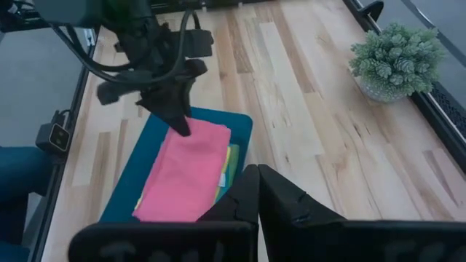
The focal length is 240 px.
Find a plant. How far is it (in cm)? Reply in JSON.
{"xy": [400, 54], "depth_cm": 40.3}
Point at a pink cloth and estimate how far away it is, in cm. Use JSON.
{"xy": [180, 186], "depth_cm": 32.4}
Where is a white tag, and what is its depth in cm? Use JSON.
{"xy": [222, 181], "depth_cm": 36.8}
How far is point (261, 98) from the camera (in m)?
0.520
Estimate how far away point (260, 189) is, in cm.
8.3
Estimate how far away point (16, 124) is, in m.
0.524
